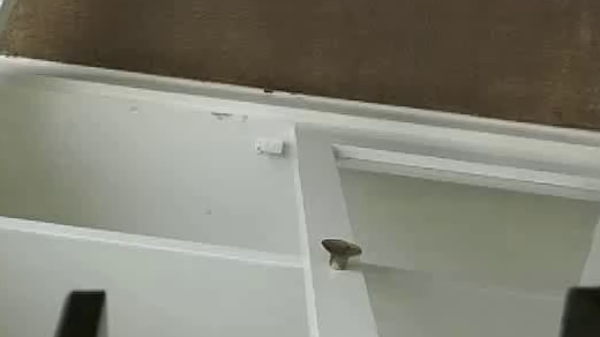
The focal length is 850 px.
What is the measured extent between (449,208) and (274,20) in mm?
393

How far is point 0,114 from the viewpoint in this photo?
123.7 cm

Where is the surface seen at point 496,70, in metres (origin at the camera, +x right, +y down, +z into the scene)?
(0.298, -0.149, 1.376)

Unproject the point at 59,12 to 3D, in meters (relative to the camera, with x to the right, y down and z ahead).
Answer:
(-0.384, -0.251, 1.327)

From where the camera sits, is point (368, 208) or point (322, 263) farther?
point (368, 208)

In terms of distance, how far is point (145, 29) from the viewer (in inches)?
52.75

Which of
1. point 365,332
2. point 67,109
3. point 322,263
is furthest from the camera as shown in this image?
point 67,109

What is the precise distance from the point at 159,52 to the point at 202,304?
610mm

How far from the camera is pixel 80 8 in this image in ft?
4.348

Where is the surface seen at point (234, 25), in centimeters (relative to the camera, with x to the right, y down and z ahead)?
(-10.4, -22.4, 134.3)

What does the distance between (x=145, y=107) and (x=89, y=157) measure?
118 mm

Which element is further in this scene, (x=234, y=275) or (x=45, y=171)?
(x=45, y=171)

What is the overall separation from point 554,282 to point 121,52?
75.1 centimetres

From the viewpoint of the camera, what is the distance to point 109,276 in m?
0.841

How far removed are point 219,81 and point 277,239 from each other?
0.274 metres

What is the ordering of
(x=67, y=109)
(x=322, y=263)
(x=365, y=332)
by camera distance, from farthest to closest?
(x=67, y=109), (x=322, y=263), (x=365, y=332)

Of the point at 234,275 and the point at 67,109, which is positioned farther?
the point at 67,109

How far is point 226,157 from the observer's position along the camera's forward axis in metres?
1.284

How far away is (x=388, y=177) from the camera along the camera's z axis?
4.099 feet

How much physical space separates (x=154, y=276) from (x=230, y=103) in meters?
0.489

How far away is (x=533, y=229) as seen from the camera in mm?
1286

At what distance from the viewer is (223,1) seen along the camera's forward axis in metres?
1.330

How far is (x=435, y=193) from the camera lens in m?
1.261
